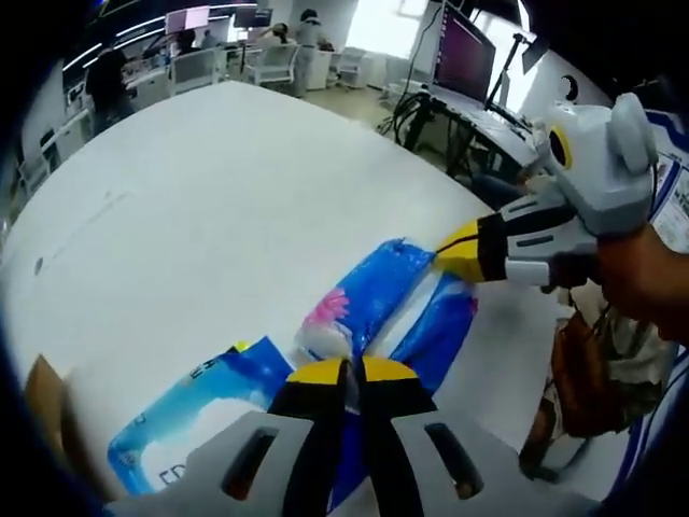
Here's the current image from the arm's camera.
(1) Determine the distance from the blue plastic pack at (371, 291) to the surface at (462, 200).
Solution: Approx. 27.6 cm.
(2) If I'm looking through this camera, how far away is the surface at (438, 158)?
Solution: Approx. 221.0 cm.
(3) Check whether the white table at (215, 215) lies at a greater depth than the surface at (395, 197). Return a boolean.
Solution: False
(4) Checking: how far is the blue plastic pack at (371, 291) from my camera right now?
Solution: Approx. 13.5 cm.
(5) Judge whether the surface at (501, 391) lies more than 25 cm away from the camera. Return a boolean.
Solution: False
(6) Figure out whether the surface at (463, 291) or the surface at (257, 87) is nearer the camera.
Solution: The surface at (463, 291).
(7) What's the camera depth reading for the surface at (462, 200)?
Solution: Approx. 32.8 cm.
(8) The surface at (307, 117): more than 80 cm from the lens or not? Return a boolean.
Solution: False
